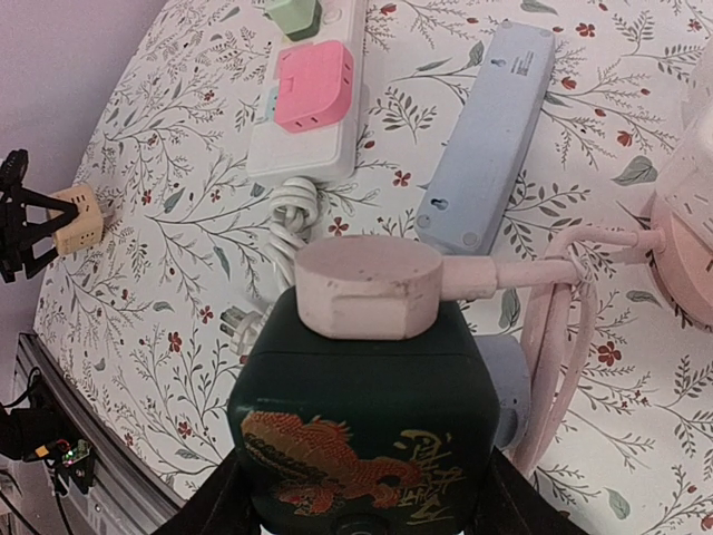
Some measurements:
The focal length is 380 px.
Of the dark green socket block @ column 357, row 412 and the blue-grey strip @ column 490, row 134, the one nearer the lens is the dark green socket block.
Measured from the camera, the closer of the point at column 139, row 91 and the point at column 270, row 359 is the point at column 270, row 359.
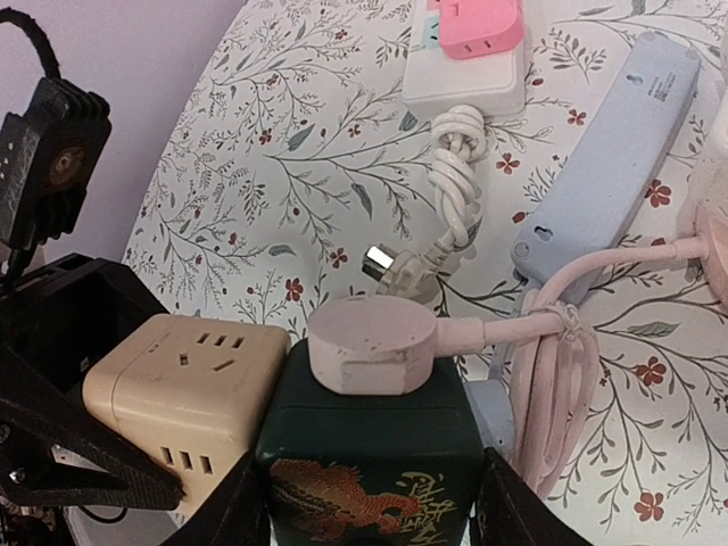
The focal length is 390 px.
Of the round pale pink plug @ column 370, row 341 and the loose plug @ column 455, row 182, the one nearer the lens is the round pale pink plug.
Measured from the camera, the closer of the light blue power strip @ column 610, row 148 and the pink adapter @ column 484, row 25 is the light blue power strip.
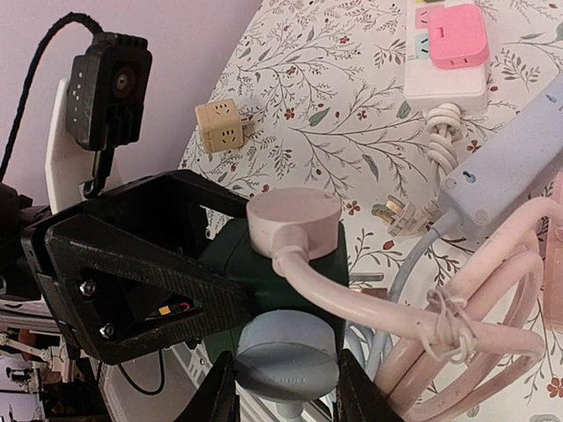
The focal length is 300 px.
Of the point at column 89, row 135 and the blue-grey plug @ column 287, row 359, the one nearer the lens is the blue-grey plug @ column 287, row 359.
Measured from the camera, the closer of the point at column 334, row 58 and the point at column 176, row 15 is the point at column 334, row 58.
